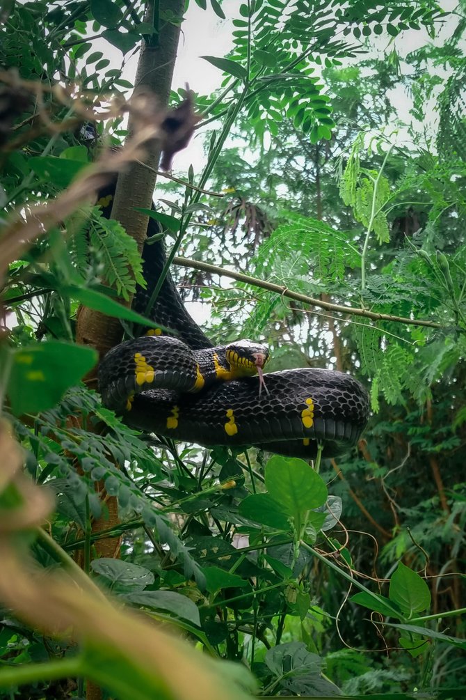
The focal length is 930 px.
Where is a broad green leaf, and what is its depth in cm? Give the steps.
Position in the image: (106, 305)
Edges: (62, 288), (161, 327)
Apparent size = √((161 − 62)² + (327 − 288)²) = 106 px
Physical size ≈ 7.0 cm
Distance from the camera = focal length × physical size ÷ apparent size = 930 × 7.0 ÷ 106 = 61.4 cm
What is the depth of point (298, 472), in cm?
84.9
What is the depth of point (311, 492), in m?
0.862
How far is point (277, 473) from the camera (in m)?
0.854
